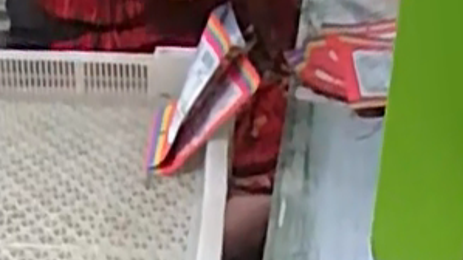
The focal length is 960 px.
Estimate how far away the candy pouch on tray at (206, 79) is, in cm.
84.1
